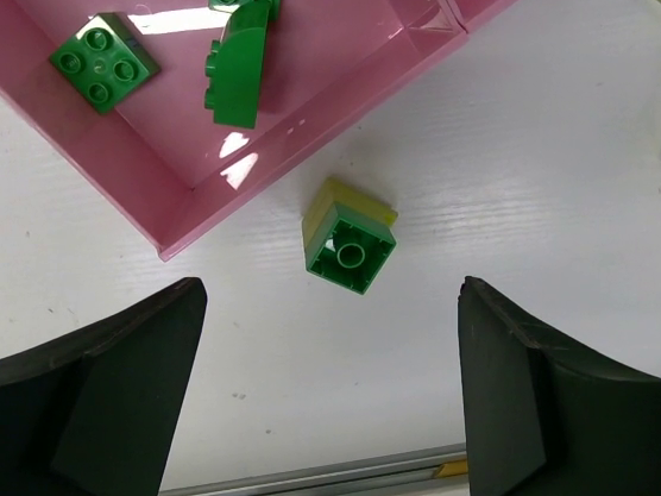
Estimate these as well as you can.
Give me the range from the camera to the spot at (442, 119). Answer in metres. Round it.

0.26m

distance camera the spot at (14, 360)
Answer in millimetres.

84mm

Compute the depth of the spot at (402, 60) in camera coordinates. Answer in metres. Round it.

0.19m

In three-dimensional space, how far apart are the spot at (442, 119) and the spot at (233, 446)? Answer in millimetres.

272mm

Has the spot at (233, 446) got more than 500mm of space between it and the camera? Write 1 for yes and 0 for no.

0

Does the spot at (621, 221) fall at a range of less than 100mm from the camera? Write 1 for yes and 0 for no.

0

